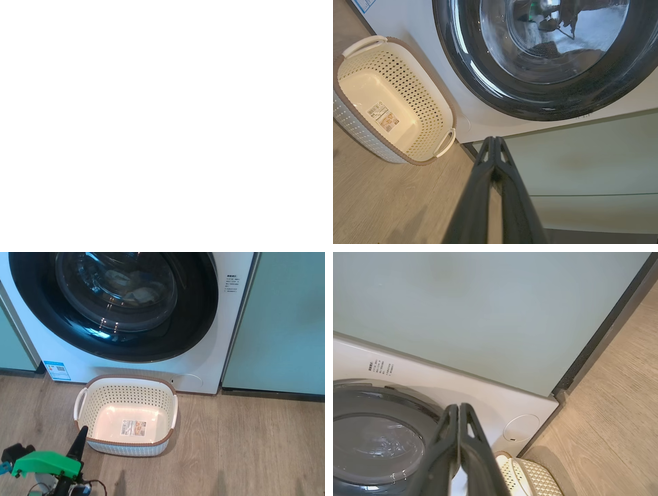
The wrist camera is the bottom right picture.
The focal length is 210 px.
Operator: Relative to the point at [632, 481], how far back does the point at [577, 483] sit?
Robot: 8.8 cm.
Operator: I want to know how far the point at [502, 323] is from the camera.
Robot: 43.4 cm.
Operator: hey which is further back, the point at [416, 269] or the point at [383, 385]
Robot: The point at [383, 385].
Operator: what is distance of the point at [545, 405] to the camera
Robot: 59.7 cm.
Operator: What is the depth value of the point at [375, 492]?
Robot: 57.7 cm.
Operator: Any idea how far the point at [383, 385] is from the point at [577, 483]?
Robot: 50.4 cm.
